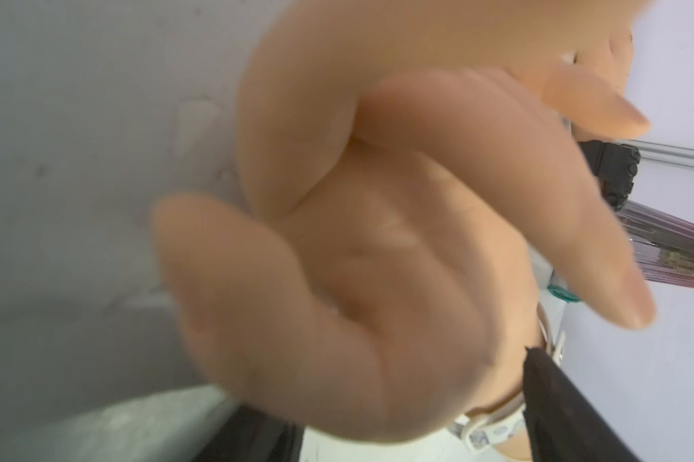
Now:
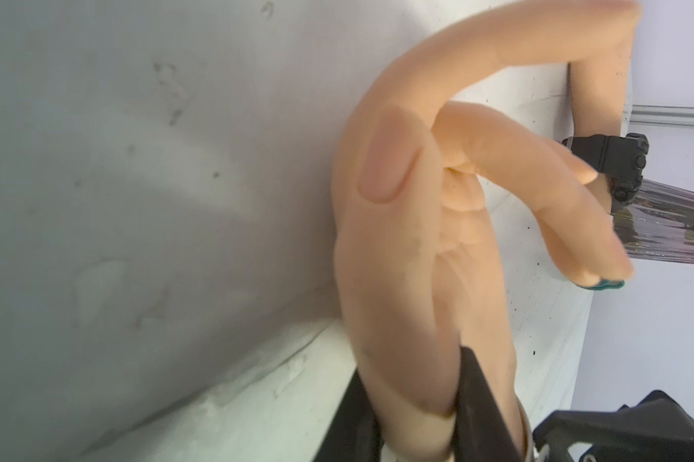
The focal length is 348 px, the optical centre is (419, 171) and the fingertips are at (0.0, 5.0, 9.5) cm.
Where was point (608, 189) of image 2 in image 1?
[601, 193]
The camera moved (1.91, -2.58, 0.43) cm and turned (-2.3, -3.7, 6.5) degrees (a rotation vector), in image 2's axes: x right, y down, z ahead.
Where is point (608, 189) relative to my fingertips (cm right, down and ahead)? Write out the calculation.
Match in image 1: (601, 193)
Lens distortion: small
Without the rotation = (601, 193) rotated by (2.3, 3.7, -6.5) degrees = (631, 157)
Parallax in y = 157 - 189 = -32 px
Pixels from centre = 157 - 171 = -14 px
Depth = (focal length * move down - pixels from centre * move ahead) / parallax = (348 * (-2.58) - (-14) * 0.43) / (-32) = (-897.84 - (-6.02)) / (-32) = -891.82 / (-32) = 27.9 cm
Right of the camera ~ 15.2 cm
Down from the camera ~ 1.3 cm
Offset = (right, down, depth) - fingertips = (15.2, 1.3, 27.9) - (0.0, 5.0, 9.5) = (15.2, -3.7, 18.4) cm
Between the fingers? no
